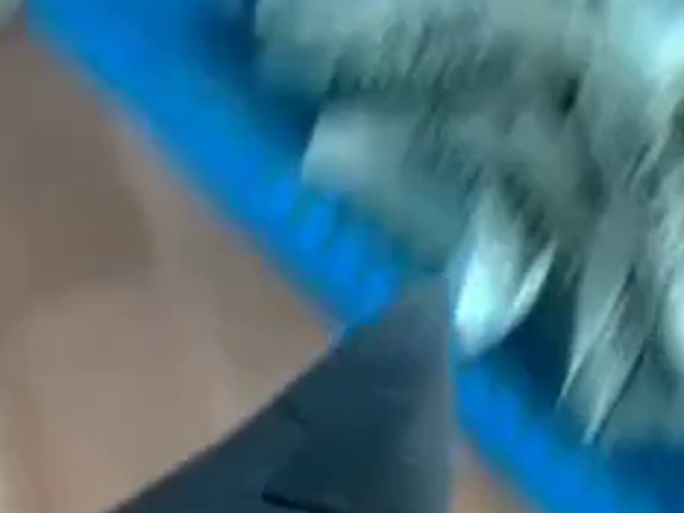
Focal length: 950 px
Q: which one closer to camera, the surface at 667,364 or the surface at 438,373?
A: surface at 438,373
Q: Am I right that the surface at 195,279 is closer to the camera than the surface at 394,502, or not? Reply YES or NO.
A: NO
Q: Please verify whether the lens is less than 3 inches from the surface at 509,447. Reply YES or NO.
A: NO
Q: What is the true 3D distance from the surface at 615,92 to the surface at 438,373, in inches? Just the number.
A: 3.3
